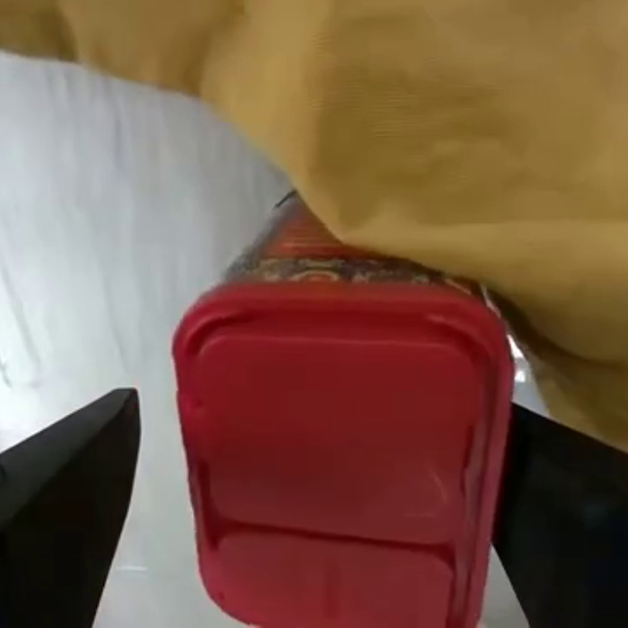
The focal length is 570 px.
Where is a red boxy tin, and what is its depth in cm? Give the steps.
Location: (344, 365)
Endpoints: (180, 412), (508, 412)
Size in the image = 508 − 180 = 328 px
True size ≈ 4.4 cm
Depth = focal length × true size ÷ size in the image = 570 × 4.4 ÷ 328 = 7.6 cm
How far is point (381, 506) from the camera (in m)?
0.078
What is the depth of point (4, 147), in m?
0.159
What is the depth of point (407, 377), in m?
0.071
